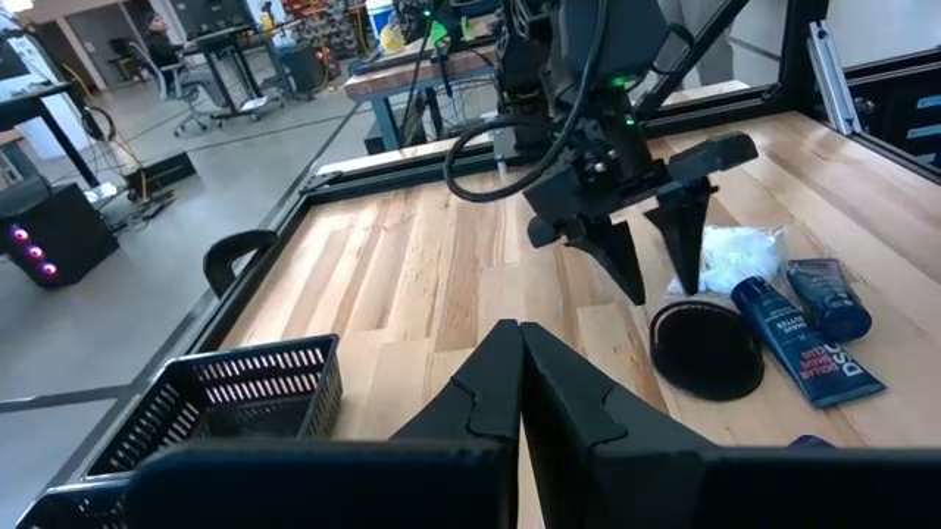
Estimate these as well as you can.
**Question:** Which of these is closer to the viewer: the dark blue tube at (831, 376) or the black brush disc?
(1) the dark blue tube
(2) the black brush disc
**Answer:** 1

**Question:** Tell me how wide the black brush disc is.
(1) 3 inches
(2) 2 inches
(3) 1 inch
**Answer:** 1

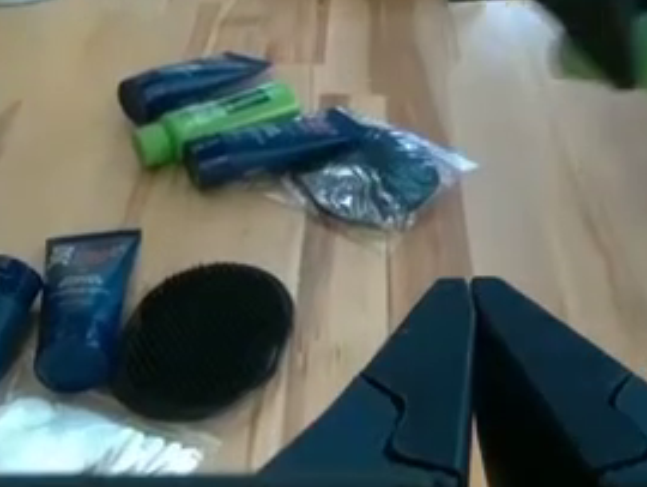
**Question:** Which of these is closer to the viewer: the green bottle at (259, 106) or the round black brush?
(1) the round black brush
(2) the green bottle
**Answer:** 1

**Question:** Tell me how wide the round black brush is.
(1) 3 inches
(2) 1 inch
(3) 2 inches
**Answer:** 1

